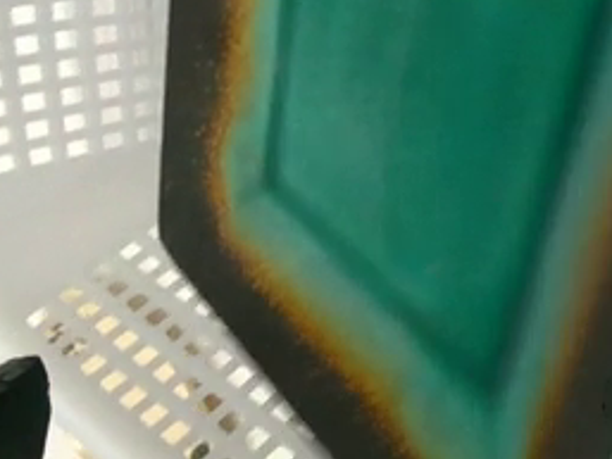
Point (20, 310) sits 32.5 centimeters from the camera.
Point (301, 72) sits 25.4 centimeters from the camera.
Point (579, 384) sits 20.8 centimeters from the camera.
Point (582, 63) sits 18.8 centimeters from the camera.
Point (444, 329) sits 23.7 centimeters from the camera.
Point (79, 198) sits 34.7 centimeters from the camera.
